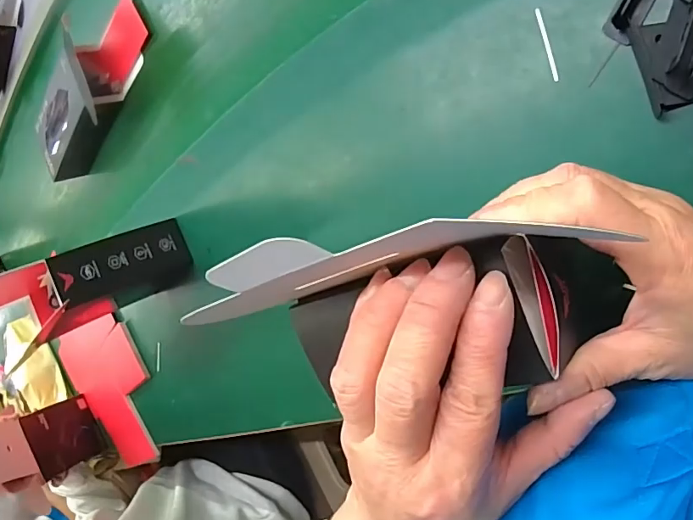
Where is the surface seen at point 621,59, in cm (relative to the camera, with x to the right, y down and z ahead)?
(15.2, -12.4, 25.4)

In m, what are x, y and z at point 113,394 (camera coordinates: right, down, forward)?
(-0.367, 0.194, 0.736)

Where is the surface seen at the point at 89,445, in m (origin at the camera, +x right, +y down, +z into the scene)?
(-0.451, 0.297, 0.778)

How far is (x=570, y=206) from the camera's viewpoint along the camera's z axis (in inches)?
5.93

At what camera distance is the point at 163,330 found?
2.023 feet

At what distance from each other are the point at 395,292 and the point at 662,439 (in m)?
0.129

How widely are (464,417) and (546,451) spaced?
0.155ft

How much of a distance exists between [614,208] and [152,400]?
2.218 ft

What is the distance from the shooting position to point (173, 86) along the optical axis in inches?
20.31

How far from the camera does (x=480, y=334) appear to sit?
15.1 centimetres

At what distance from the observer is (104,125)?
2.037 feet

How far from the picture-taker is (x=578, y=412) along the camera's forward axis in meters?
0.170

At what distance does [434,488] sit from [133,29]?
57.2 centimetres

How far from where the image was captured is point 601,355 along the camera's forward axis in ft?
0.555

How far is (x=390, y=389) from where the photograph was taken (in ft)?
0.497

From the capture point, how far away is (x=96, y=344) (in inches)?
28.57
